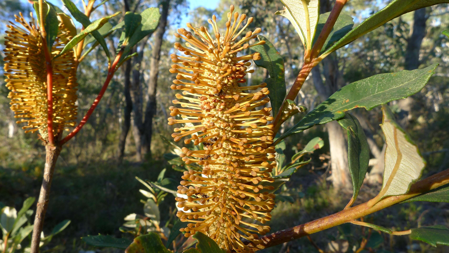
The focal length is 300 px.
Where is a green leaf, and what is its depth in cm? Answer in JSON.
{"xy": [365, 95], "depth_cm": 17.4}
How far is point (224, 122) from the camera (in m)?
0.183
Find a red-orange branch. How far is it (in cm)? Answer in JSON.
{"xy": [48, 91], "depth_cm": 23.1}
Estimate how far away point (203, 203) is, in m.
0.186
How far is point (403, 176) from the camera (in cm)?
15.6
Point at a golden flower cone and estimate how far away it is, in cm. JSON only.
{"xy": [36, 78], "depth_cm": 24.1}
